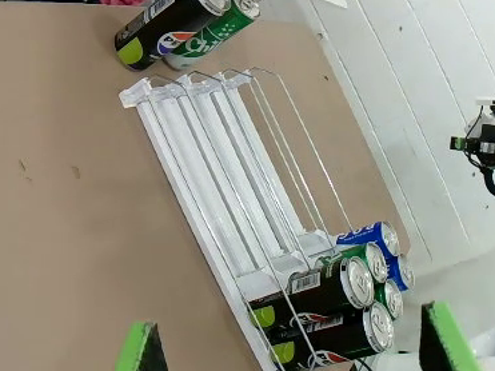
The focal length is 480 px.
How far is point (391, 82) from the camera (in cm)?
206.5
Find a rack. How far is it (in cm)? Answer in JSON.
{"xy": [228, 158], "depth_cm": 61.8}
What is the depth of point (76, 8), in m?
0.477
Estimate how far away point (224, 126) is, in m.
0.641
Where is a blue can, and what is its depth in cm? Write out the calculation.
Position in the image: (400, 268)
Edges: (396, 256), (404, 290)
Size in the image = √((404 - 396)² + (290 - 256)²) = 35 px
Actual size ≈ 4.6 cm
Depth = focal length × actual size / size in the image = 480 × 4.6 / 35 = 63.1 cm
